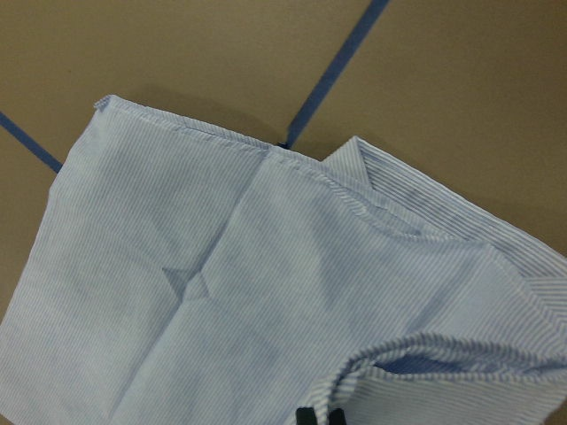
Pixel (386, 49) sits 26.1 cm from the camera.
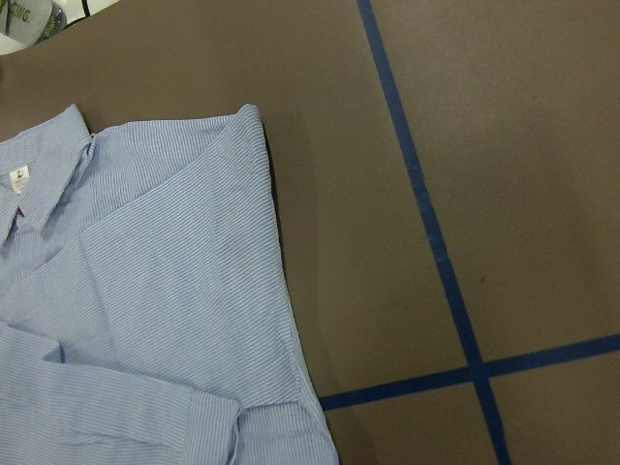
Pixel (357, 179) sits 33.7 cm from the camera.
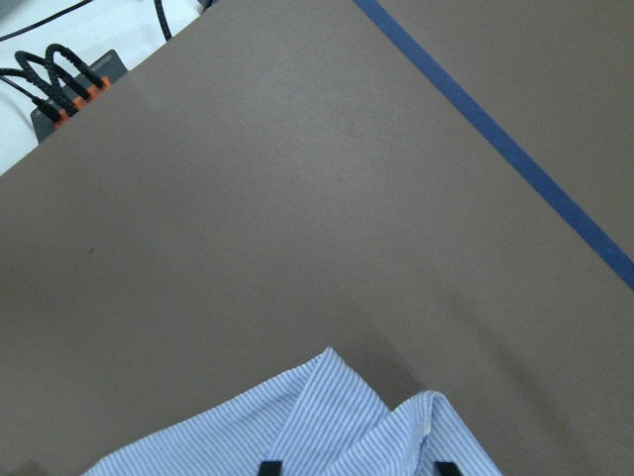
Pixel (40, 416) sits 25.0 cm from the camera.
